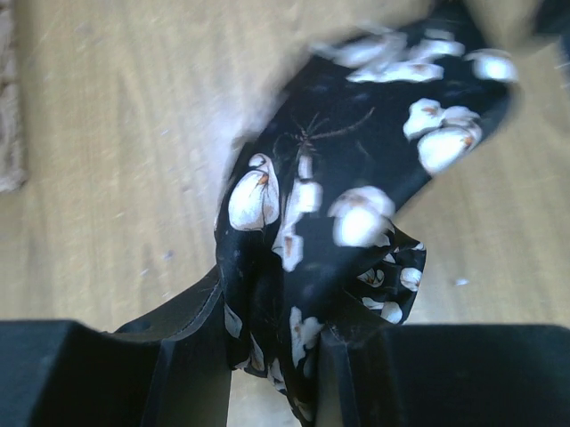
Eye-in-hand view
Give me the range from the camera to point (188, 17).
26.6cm
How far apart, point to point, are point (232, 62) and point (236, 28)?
2.9cm
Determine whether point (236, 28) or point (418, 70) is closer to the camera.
point (418, 70)
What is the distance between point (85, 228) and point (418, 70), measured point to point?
23.5cm
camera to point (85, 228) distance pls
24.0cm
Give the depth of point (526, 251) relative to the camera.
23.0cm
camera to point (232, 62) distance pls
25.9cm
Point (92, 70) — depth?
26.1cm
